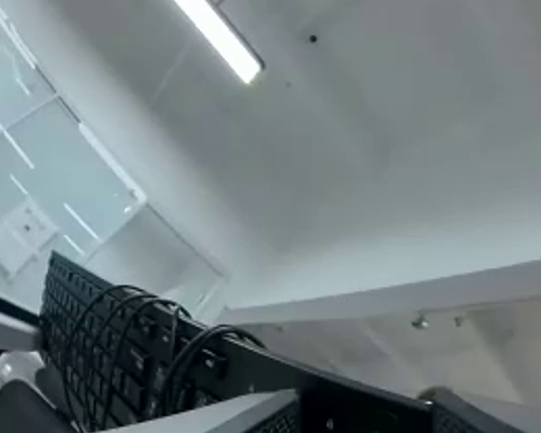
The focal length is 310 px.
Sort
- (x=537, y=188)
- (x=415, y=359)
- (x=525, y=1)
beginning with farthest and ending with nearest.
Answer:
(x=415, y=359) → (x=525, y=1) → (x=537, y=188)

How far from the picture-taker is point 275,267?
112.40 inches

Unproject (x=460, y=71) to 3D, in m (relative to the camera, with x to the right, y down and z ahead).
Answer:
(1.348, -1.126, 1.947)

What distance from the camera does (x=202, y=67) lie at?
117.56 inches

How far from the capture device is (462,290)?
1237 mm

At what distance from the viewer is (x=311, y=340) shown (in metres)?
4.974

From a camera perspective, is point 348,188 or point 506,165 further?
point 348,188

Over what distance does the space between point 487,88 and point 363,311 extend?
1.880 meters

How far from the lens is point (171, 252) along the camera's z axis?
2524mm

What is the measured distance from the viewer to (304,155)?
3265 mm

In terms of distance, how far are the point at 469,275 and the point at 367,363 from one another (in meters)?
4.046

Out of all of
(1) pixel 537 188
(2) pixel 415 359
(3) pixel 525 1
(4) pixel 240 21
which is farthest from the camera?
(2) pixel 415 359

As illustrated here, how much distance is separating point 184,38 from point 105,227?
175.3 cm

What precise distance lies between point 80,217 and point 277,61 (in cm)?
204.4

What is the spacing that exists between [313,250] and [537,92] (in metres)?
2.161

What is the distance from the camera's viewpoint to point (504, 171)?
1.421 meters

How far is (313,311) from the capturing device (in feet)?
7.051

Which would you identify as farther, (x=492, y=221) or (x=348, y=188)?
(x=348, y=188)

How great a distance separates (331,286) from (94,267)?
162.2 cm

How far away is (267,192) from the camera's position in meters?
3.197

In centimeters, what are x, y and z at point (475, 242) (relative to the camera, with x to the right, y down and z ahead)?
(95.1, 11.6, 125.9)

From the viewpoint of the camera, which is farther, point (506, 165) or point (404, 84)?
point (404, 84)

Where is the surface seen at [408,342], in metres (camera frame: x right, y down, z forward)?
(1.814, 1.735, 3.772)
